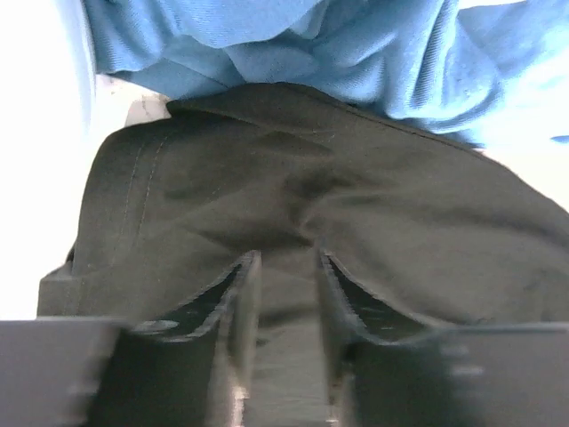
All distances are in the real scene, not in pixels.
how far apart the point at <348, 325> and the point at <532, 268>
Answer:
It comes to 10.3 inches.
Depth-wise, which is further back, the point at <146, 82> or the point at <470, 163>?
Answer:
The point at <470, 163>, by depth.
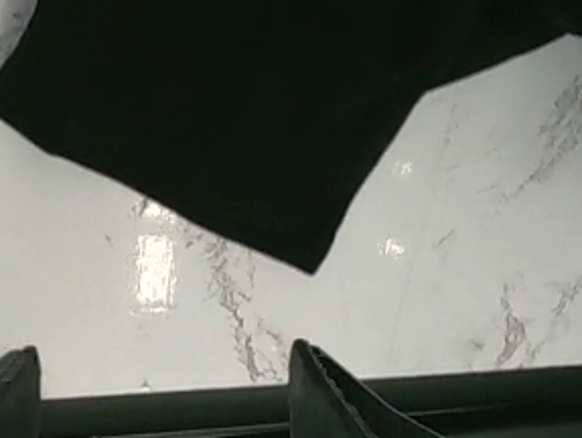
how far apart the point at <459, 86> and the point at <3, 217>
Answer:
It comes to 8.0 inches.
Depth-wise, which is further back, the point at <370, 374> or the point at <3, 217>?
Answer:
The point at <370, 374>, by depth.
